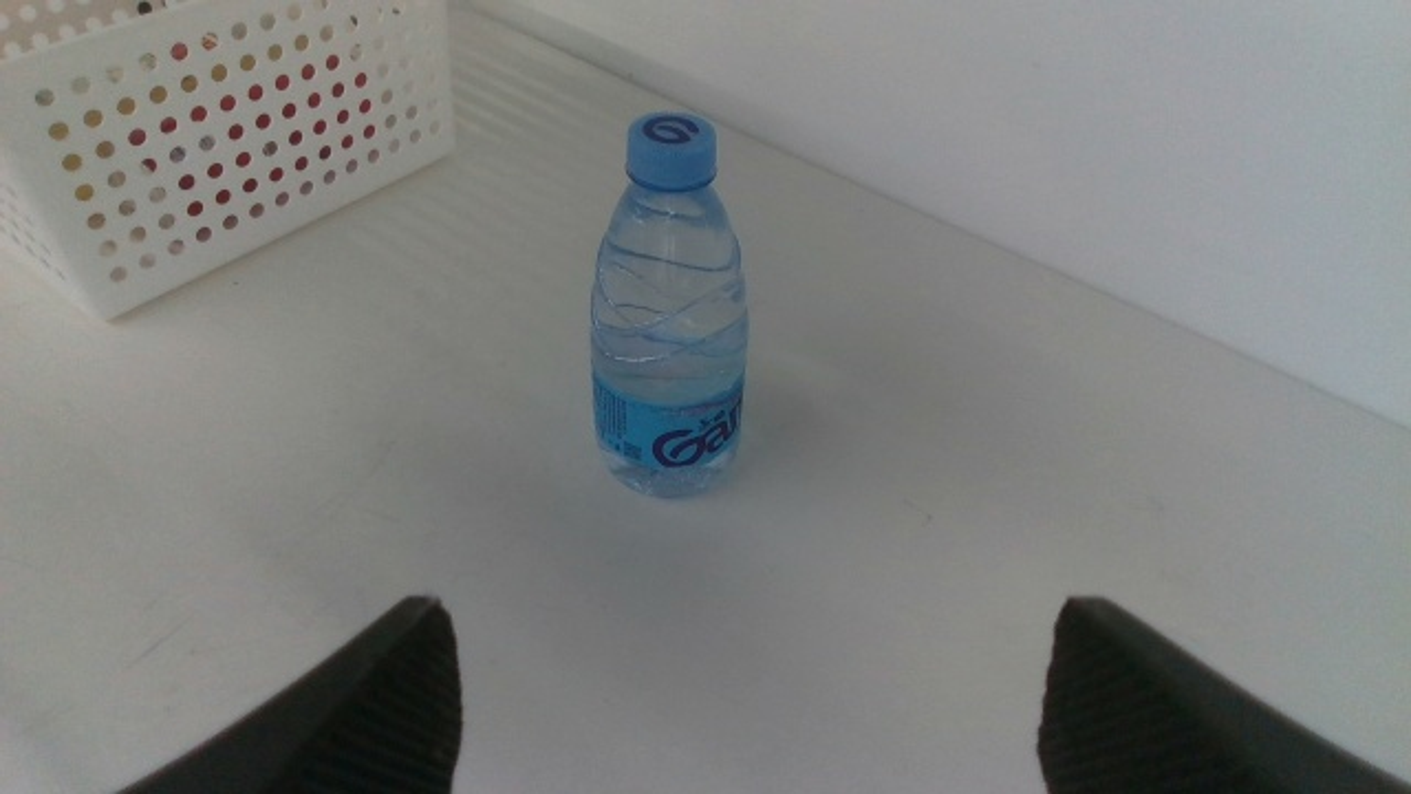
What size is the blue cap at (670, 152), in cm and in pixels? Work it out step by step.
Actual span ~ 3.0 cm
Edges: (627, 152), (715, 152)
Apparent span = 715 - 627 = 88 px
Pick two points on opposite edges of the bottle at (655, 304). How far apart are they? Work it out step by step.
Actual span ~ 5.8 cm
Edges: (591, 304), (744, 304)
Apparent span = 744 - 591 = 153 px
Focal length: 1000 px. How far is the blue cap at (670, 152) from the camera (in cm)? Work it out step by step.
Distance = focal length * actual span / apparent span = 1000 * 3.0 / 88 = 34.1 cm
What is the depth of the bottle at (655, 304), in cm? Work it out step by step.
Distance = focal length * actual span / apparent span = 1000 * 5.8 / 153 = 37.9 cm
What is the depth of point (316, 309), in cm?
52.5
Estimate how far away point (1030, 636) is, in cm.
40.0
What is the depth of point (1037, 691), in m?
0.38
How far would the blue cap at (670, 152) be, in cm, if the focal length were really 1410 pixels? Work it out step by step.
Distance = focal length * actual span / apparent span = 1410 * 3.0 / 88 = 48.1 cm
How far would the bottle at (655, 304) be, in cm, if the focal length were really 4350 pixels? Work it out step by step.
Distance = focal length * actual span / apparent span = 4350 * 5.8 / 153 = 164.9 cm
